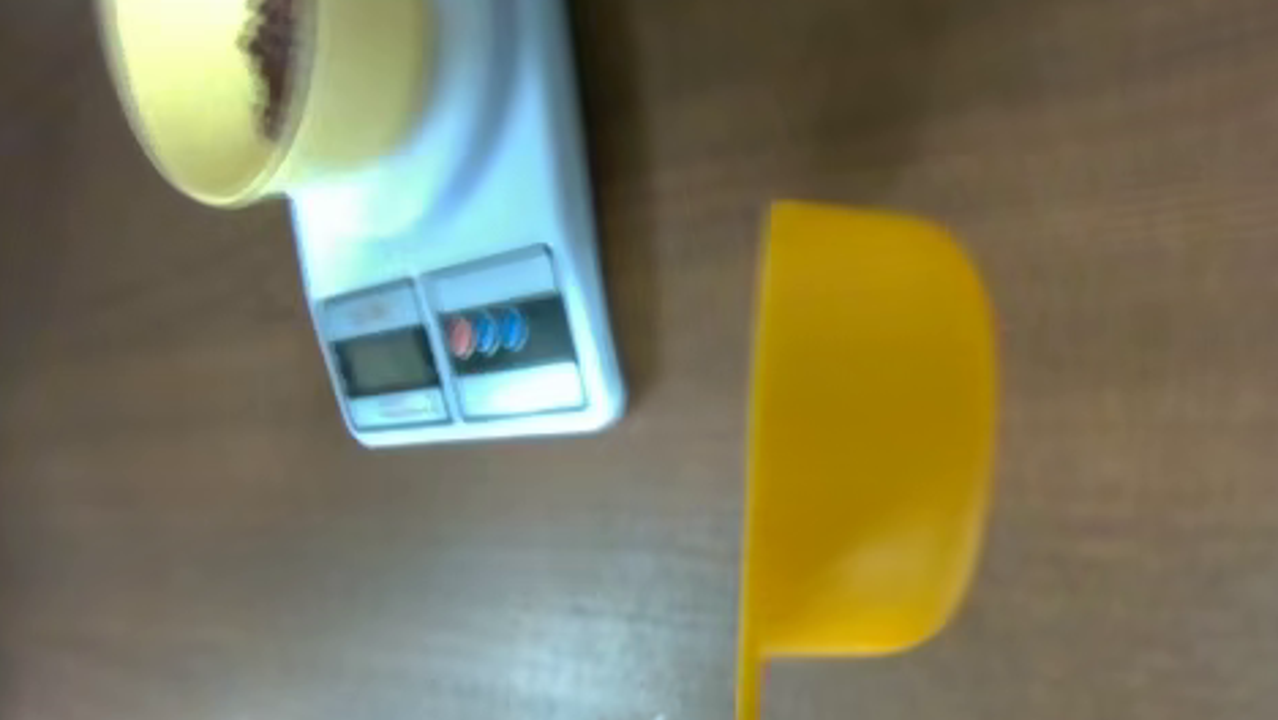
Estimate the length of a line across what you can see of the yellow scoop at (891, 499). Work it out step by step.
True size: about 2.8 cm
Edges: (748, 490), (985, 505)
Size in pixels = sqrt((985 - 748)^2 + (505 - 490)^2) = 237 px
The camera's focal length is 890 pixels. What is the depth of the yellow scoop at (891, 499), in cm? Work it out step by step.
Depth = focal length * true size / size in pixels = 890 * 2.8 / 237 = 10.5 cm
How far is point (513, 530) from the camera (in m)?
0.35
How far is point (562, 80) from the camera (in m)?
0.28
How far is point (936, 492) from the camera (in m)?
0.10
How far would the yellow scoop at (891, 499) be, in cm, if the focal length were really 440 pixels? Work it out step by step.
Depth = focal length * true size / size in pixels = 440 * 2.8 / 237 = 5.2 cm
